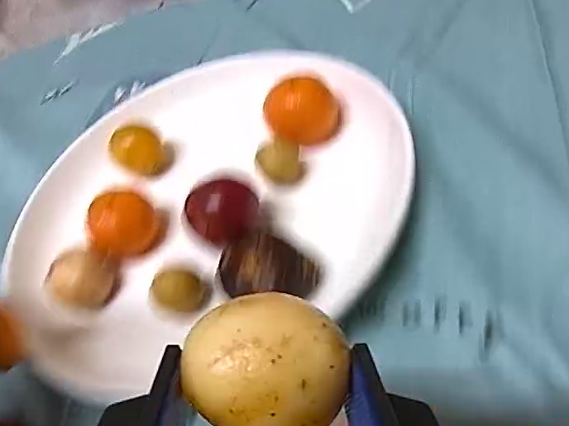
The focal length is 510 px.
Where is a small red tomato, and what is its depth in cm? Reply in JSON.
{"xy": [219, 208], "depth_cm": 25.3}
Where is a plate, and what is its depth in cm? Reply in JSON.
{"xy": [343, 215], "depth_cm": 26.6}
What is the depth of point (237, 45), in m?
0.410
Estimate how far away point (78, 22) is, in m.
1.090
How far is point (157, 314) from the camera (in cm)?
26.7
